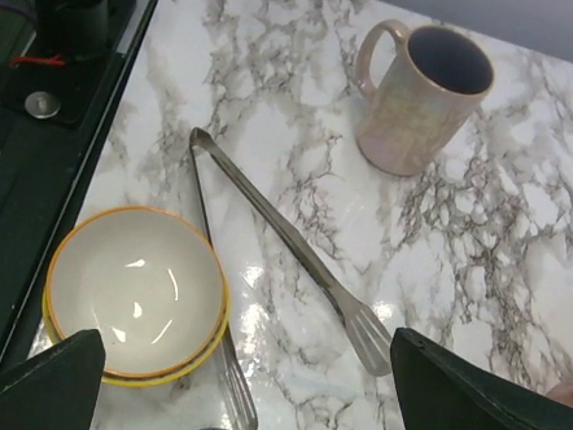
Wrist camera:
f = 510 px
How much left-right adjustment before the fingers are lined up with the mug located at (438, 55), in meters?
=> That's 0.169 m right.
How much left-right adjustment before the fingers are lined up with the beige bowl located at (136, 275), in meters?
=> That's 0.080 m left.
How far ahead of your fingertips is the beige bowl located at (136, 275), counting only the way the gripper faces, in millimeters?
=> Estimated 143 mm.
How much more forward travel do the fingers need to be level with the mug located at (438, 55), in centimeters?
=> About 37.4 cm.
